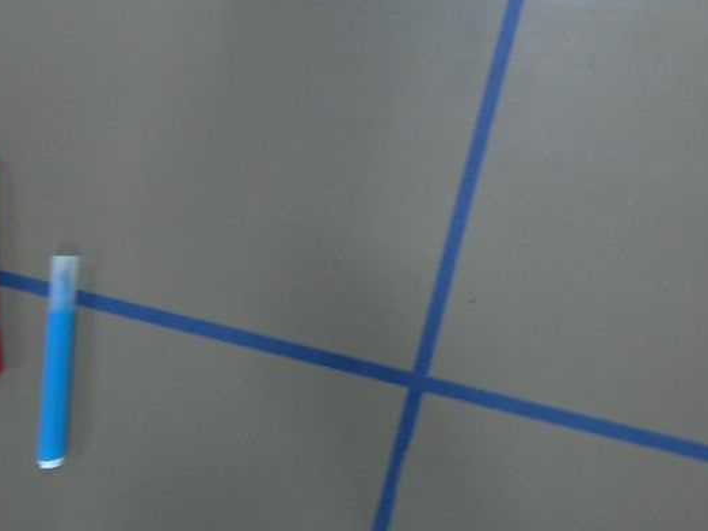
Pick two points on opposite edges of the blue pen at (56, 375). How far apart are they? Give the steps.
Physical size: about 13.5 cm
Endpoints: (50, 468), (65, 255)
Apparent size = sqrt((65 - 50)^2 + (468 - 255)^2) = 214 px
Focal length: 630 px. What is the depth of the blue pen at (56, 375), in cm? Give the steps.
Depth = focal length * physical size / apparent size = 630 * 13.5 / 214 = 39.7 cm
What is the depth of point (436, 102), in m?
0.397
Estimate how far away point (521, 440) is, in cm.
39.0
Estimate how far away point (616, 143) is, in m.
0.392
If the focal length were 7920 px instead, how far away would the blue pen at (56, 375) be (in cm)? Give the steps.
Depth = focal length * physical size / apparent size = 7920 * 13.5 / 214 = 499.6 cm
